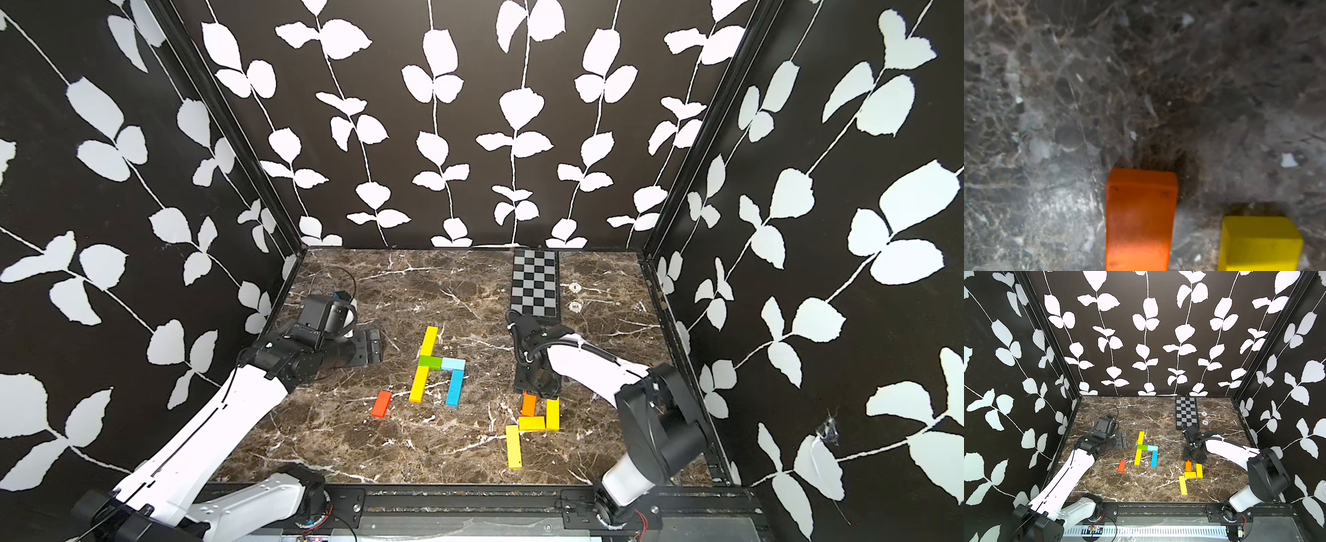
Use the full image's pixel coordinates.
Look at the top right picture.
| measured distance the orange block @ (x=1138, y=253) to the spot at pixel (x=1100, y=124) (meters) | 0.056 |
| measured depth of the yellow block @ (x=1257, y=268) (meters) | 0.102 |
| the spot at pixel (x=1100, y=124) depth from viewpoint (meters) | 0.102 |
